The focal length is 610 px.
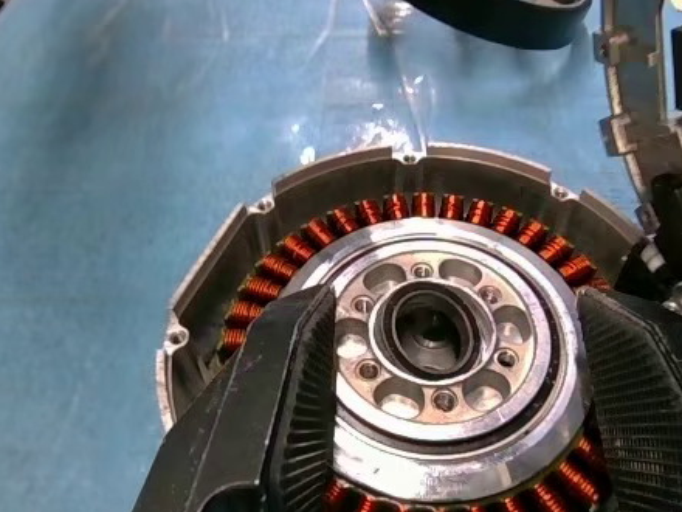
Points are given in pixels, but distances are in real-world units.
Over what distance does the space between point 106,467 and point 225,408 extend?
0.07 m

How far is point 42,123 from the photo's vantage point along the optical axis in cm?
19.2

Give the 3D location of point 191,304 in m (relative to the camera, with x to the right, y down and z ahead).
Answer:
(-0.026, 0.008, 0.108)

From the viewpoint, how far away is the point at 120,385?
0.13 metres

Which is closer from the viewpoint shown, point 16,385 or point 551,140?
point 16,385

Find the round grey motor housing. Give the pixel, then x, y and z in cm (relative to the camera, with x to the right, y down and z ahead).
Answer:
(396,390), at (0.9, 2.2, 9.8)

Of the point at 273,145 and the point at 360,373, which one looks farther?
the point at 273,145

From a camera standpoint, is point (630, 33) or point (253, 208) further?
point (253, 208)

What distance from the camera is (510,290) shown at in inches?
4.21

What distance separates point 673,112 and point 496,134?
88 mm

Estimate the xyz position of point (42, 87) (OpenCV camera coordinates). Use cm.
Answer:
(-9.7, -5.5, 20.4)

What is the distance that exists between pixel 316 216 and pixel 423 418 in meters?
0.05

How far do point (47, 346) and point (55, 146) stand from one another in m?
0.07

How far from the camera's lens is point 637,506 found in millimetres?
76

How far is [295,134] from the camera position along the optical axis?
18.5 cm

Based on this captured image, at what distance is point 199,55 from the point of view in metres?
0.21

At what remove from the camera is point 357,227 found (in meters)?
0.12

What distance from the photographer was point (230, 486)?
0.191 ft
